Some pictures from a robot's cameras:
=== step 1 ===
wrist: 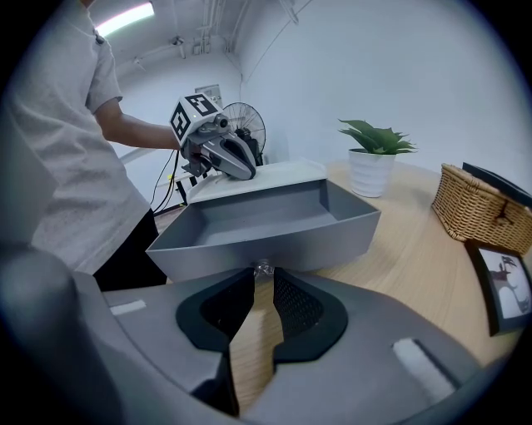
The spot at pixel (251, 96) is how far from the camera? 164.9 cm
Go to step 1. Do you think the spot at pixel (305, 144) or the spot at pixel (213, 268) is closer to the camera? the spot at pixel (213, 268)
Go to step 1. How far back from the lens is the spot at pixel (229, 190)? 19.6 cm
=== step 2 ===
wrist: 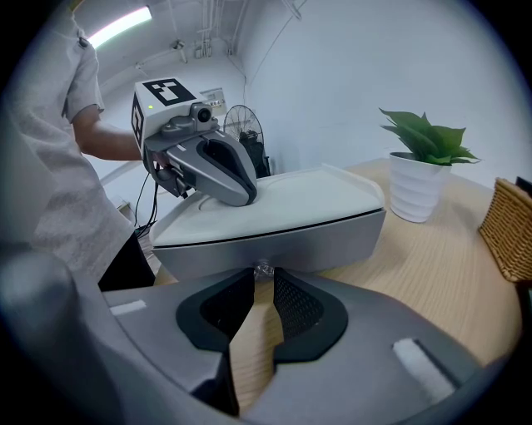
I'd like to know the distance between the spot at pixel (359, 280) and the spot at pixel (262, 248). 10.1 cm
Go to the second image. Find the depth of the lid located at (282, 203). 12.7 cm
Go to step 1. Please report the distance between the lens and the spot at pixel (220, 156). 19.7 cm
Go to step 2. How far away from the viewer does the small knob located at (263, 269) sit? 11.8 cm
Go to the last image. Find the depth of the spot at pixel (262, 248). 10.6 cm
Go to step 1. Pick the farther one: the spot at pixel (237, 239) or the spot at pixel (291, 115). the spot at pixel (291, 115)
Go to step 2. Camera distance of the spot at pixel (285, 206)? 11.9 cm
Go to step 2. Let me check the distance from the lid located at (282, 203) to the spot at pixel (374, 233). 9.8 cm
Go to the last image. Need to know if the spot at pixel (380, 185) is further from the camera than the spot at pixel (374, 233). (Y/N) Y
